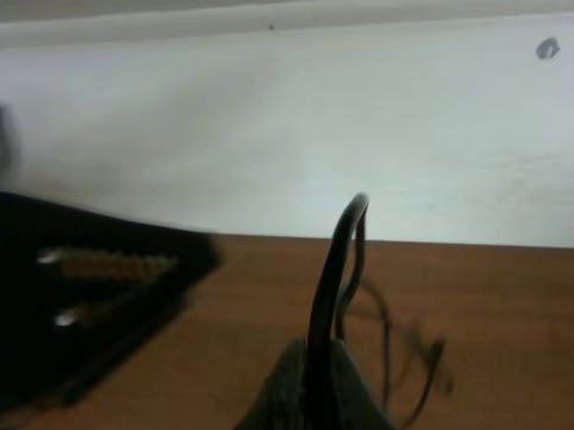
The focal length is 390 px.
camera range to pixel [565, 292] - 20.1 inches
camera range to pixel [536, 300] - 20.2 inches
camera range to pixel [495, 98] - 14.1 inches
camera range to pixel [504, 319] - 20.0 inches
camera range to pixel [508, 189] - 18.2 inches
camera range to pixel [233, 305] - 23.9 inches
